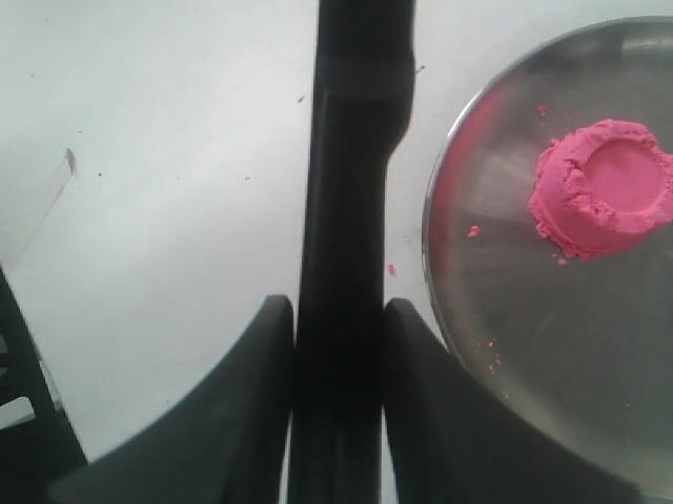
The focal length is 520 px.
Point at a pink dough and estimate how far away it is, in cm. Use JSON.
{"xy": [605, 189], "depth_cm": 28.9}
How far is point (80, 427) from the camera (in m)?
0.323
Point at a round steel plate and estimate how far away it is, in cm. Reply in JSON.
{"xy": [495, 316], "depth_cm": 31.2}
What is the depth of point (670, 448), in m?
0.284
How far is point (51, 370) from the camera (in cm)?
33.5
